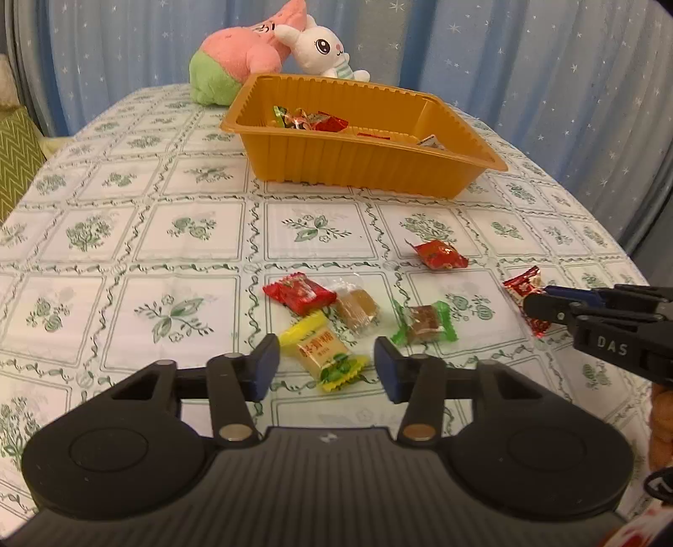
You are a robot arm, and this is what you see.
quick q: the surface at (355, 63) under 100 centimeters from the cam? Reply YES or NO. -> YES
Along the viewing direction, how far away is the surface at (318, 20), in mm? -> roughly 619 millimeters
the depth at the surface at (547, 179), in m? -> roughly 0.432 meters
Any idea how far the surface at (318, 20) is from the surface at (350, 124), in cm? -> roughly 48.3 centimeters
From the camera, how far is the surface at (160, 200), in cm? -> roughly 25.0 centimeters
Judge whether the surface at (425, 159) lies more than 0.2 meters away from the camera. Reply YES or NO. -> YES
